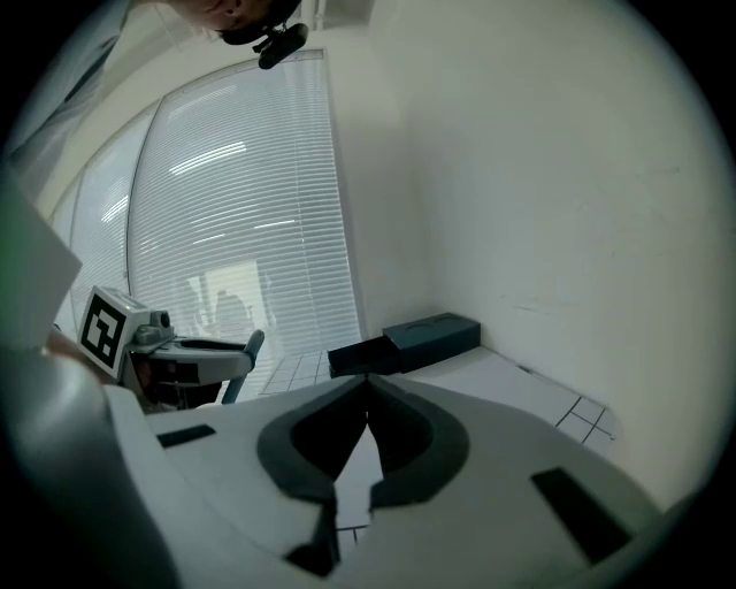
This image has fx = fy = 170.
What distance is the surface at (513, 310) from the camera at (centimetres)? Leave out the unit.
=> 30.1
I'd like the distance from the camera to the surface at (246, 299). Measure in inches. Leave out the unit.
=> 21.7
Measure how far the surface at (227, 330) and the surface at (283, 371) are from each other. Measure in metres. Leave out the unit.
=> 0.314
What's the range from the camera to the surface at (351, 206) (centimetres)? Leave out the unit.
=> 55.3
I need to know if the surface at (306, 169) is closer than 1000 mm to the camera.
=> Yes
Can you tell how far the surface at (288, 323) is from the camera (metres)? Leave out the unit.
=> 0.583
